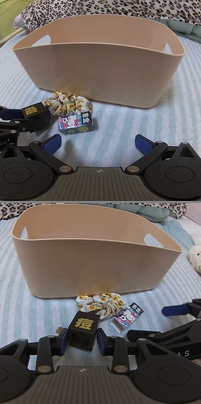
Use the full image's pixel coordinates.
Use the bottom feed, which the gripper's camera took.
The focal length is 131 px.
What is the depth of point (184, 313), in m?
0.176
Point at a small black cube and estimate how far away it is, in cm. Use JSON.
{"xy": [82, 330], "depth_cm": 14.0}
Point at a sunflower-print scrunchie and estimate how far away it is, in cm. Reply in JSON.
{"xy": [100, 304], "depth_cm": 19.6}
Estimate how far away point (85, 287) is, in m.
0.197
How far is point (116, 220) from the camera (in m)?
0.293
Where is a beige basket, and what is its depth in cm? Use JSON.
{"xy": [91, 264], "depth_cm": 15.9}
